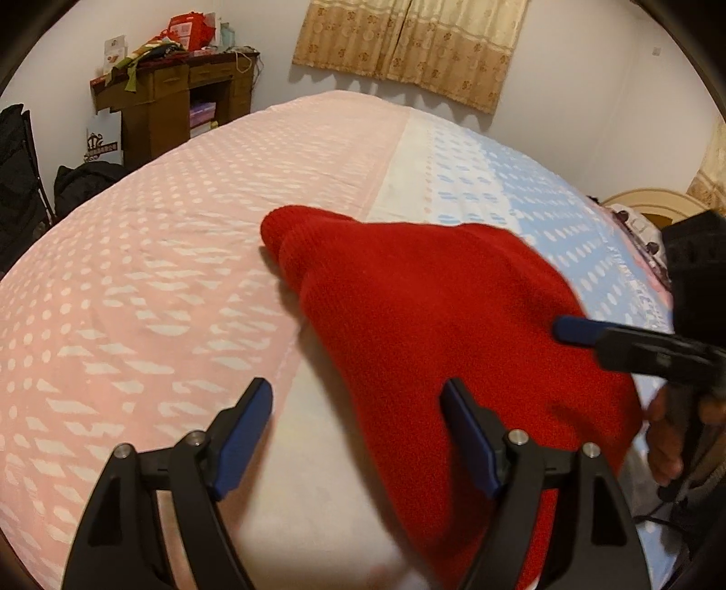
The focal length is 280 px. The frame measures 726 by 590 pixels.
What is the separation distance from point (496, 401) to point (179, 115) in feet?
5.962

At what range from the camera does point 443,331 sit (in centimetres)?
13.1

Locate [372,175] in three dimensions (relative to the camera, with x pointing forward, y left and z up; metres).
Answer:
(0.301, -0.020, 0.155)

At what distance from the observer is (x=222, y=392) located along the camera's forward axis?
0.391ft

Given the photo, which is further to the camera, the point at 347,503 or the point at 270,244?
the point at 270,244

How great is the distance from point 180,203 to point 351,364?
223 millimetres

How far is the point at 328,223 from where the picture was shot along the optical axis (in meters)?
0.154

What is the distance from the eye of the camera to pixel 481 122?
1580 mm

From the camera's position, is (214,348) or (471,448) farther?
(214,348)

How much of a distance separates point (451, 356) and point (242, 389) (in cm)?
10.2

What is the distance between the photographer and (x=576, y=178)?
1.561 meters

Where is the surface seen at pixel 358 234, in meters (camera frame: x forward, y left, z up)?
(0.156, -0.002, 0.041)

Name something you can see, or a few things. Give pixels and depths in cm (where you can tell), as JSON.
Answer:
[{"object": "bed", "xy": [159, 282], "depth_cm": 15.0}, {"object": "wooden desk", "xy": [177, 105], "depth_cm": 98.7}, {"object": "curtain", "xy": [409, 46]}, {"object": "red knitted garment", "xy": [427, 327], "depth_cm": 12.6}]

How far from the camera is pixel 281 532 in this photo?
82 millimetres

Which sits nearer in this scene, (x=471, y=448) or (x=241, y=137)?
(x=471, y=448)

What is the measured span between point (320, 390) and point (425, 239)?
0.380 feet

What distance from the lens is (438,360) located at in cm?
11.9

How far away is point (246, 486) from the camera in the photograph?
93 millimetres
